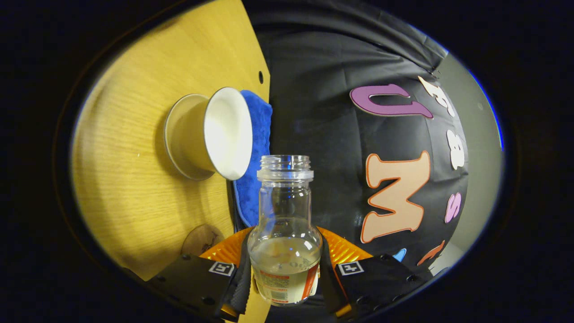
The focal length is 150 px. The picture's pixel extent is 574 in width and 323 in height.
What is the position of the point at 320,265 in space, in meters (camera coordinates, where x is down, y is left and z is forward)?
(0.085, -0.024, 0.079)

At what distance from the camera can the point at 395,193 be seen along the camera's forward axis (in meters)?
0.41

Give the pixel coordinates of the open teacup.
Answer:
(210, 134)

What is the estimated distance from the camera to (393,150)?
16.98 inches

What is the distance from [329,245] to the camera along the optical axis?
0.323ft

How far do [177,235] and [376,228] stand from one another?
0.58 m

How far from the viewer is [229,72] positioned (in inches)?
9.65

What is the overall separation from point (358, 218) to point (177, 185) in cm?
52.9

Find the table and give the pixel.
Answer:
(134, 188)

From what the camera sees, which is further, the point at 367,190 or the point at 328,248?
the point at 367,190

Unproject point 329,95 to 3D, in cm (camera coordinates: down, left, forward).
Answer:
(-31.2, -16.5, 49.2)

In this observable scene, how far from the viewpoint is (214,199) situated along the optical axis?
0.22 m

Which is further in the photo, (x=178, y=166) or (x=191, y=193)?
(x=191, y=193)

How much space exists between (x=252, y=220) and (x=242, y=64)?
471mm

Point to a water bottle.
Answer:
[285, 237]

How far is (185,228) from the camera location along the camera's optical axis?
0.452 feet

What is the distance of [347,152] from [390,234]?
1.387 ft

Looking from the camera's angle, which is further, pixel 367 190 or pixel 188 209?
pixel 367 190

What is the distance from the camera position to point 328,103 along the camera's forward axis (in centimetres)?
49.4

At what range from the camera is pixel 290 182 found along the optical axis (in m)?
0.10
